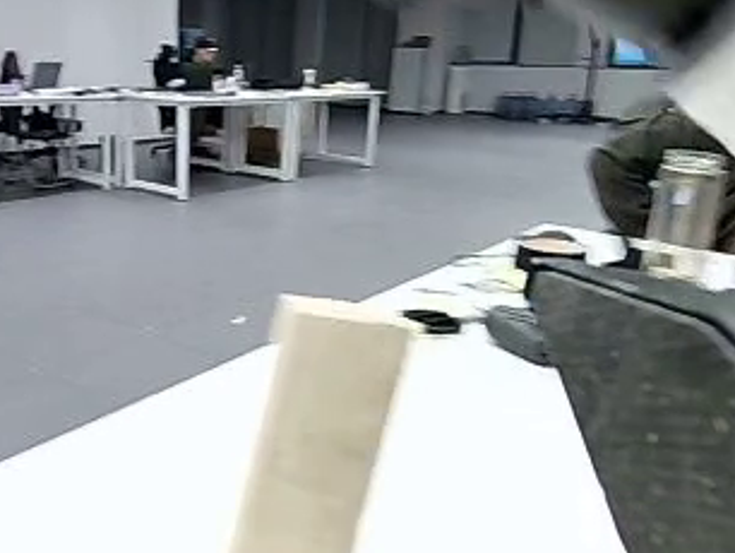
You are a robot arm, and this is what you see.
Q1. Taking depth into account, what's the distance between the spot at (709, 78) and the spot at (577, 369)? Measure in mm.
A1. 158 millimetres

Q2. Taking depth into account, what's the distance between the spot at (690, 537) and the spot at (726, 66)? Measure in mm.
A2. 172 millimetres

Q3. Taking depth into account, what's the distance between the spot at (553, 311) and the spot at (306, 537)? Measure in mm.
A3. 139 millimetres

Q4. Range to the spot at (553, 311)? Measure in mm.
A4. 95 millimetres

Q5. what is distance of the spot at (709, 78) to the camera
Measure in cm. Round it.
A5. 22 centimetres

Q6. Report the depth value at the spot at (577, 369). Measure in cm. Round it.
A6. 9 centimetres

